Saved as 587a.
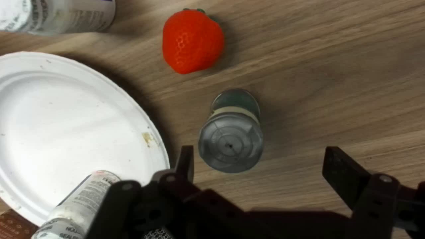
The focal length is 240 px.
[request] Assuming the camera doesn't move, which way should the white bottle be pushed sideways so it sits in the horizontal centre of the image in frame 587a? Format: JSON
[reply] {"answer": "right"}
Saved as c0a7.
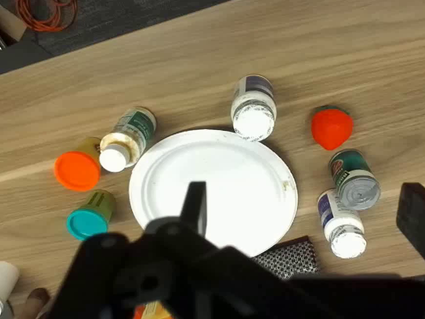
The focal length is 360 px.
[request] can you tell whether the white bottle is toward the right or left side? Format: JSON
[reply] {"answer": "left"}
